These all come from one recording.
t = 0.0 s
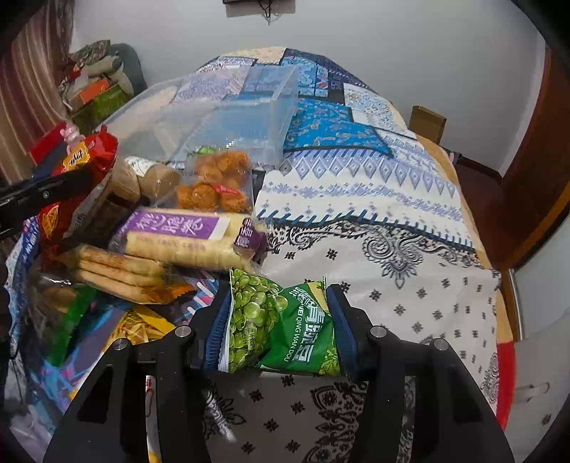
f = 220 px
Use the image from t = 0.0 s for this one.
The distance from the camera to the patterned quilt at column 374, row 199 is 177 mm.
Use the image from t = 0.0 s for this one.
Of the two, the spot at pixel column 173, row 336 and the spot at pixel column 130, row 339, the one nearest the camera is the spot at pixel column 173, row 336.
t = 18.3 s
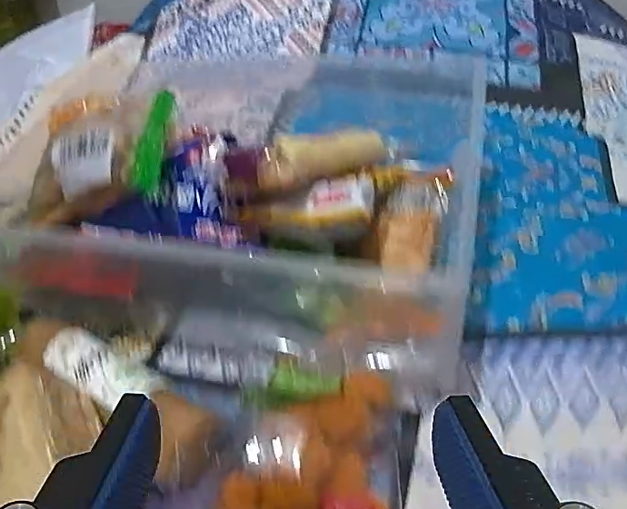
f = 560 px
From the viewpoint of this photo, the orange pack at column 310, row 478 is 186 mm away.
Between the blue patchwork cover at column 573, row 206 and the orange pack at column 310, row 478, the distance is 225 mm.
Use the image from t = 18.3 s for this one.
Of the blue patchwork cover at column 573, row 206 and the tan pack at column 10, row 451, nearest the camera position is the tan pack.
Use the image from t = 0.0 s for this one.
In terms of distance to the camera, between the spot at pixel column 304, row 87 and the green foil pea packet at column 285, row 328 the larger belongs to the spot at pixel column 304, row 87.
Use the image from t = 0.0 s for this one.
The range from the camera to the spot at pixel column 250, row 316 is 92 mm.
